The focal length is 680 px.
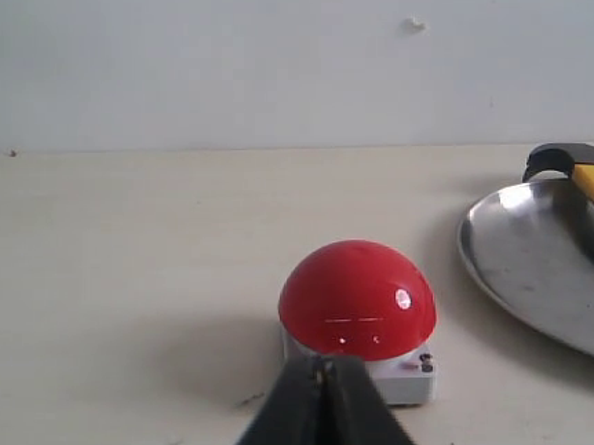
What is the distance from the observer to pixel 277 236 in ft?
1.78

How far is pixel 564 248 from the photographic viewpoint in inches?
20.28

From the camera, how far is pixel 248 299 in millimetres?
467

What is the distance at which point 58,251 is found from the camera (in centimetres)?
52.3

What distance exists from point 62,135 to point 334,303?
0.43m

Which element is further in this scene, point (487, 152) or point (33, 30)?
point (487, 152)

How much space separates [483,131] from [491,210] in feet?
0.54

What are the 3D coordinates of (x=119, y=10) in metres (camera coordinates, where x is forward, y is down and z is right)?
(0.611, -0.188, -0.157)

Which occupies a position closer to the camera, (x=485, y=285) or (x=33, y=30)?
(x=485, y=285)

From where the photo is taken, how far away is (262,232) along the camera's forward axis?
0.55 meters

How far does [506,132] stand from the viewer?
69.8 centimetres

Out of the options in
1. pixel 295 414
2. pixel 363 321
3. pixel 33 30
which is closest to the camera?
pixel 295 414

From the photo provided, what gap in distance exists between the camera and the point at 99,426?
1.205 ft

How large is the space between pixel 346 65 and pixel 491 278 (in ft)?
0.90

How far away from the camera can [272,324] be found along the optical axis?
44.3cm

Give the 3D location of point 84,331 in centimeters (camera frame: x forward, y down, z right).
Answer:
(43.8, 6.9, -13.5)

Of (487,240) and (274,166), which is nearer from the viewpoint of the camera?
(487,240)

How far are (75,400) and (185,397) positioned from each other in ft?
0.20

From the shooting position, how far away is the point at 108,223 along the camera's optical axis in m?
0.56

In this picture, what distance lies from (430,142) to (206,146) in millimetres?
230

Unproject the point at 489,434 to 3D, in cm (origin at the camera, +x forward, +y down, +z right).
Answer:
(35.9, 11.3, 10.3)

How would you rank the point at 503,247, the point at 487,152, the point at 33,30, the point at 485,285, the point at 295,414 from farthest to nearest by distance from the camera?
the point at 487,152, the point at 33,30, the point at 503,247, the point at 485,285, the point at 295,414
